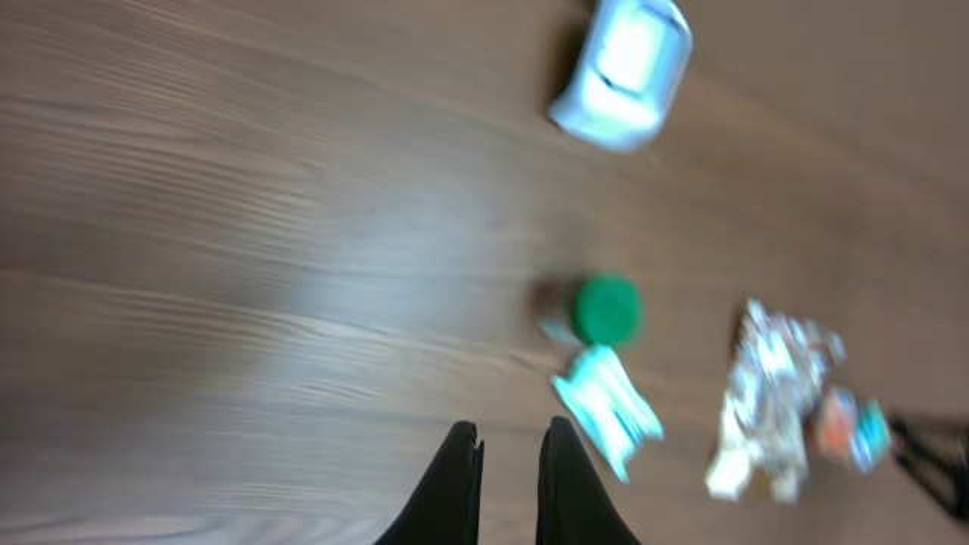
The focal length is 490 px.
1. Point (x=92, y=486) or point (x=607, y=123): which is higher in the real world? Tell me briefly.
The one that's higher is point (x=607, y=123).
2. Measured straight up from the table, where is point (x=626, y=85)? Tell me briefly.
Relative to the table, the height of point (x=626, y=85) is 6.8 cm.
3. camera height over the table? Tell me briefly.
The lens's height over the table is 43.1 cm.
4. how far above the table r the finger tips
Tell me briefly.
The tool tip's height over the table is 34.3 cm.
